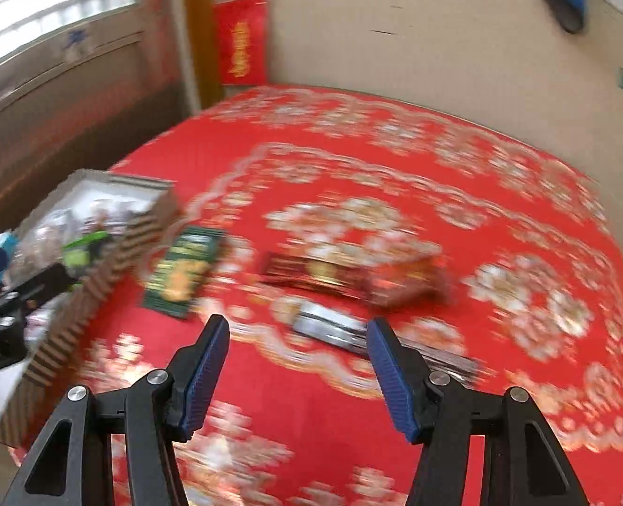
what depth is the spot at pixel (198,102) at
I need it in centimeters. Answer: ~69.2 cm
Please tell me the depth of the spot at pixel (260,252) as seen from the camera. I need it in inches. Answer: ~10.2 in
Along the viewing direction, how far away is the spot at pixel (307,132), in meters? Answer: ~0.425 m
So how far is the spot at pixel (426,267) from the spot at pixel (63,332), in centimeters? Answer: ~30.7 cm
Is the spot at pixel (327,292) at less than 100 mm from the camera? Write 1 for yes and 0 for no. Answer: 0
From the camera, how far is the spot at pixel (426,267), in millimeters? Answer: ~218 mm
